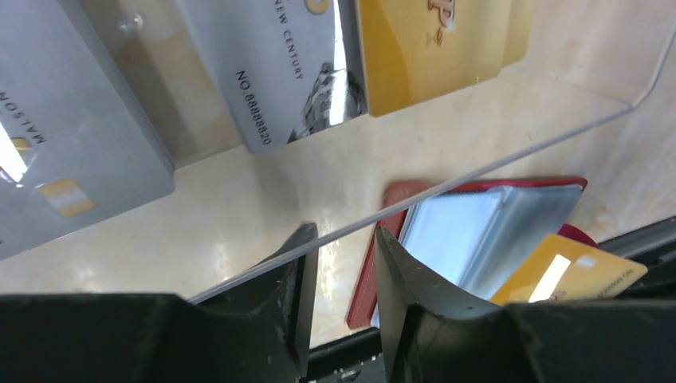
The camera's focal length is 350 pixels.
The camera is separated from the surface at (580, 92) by 18.5 centimetres.
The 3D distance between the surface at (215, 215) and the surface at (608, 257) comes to 19.5 centimetres.
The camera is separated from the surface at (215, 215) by 13.6 centimetres.
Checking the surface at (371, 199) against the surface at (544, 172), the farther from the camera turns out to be the surface at (544, 172).
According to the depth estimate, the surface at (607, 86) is 19.1 centimetres from the camera.
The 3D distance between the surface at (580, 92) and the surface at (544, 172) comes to 5.0 centimetres.
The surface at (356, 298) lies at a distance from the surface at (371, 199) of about 6.8 centimetres.
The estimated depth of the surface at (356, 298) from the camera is 20.1 centimetres.
